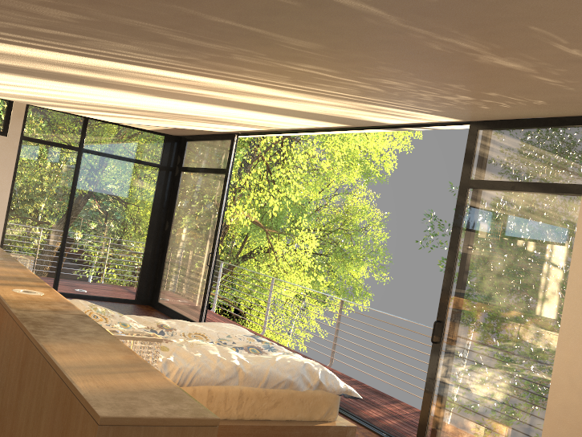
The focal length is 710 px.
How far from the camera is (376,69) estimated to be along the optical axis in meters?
2.80

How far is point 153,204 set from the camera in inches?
402

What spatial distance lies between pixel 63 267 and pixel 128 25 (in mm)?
8071

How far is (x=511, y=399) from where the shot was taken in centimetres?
451

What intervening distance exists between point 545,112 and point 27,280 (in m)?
3.12

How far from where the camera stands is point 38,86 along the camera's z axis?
13.3 feet

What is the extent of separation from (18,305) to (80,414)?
1267 millimetres

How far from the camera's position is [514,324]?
4.59 m

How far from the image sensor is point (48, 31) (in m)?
2.28

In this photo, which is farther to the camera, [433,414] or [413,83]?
[433,414]

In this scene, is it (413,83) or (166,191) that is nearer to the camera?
(413,83)

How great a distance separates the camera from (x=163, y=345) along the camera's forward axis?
4.44 meters

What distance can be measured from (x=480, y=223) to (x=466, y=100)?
144 cm

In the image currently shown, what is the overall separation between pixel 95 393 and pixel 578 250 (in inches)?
129

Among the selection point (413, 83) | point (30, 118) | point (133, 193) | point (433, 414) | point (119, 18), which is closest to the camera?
point (119, 18)

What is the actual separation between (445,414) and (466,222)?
4.46 feet

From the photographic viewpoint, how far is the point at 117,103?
16.3 ft

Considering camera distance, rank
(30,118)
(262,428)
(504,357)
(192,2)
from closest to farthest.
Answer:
(192,2) → (262,428) → (504,357) → (30,118)

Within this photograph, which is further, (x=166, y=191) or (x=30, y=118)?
(x=166, y=191)

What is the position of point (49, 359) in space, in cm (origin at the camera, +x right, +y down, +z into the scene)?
(-73, 42, 214)

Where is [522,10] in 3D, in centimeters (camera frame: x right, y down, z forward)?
(56, -50, 170)

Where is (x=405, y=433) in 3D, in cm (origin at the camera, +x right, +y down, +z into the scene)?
(92, 173, 571)

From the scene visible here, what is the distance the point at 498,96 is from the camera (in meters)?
3.55
